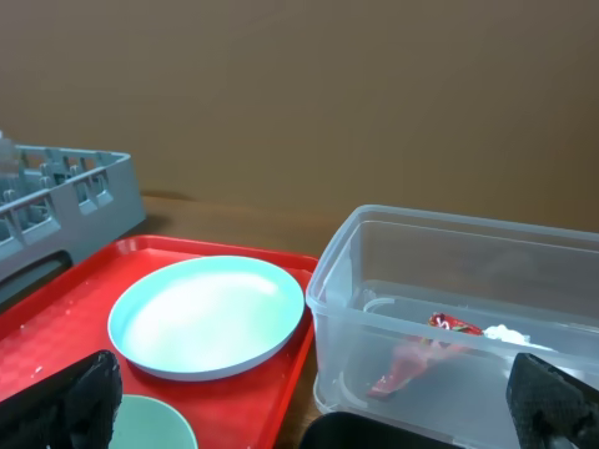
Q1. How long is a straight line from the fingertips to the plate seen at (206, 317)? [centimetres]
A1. roughly 32.9 centimetres

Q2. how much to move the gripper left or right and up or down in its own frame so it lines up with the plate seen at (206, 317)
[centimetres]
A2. left 10.9 centimetres, then down 18.0 centimetres

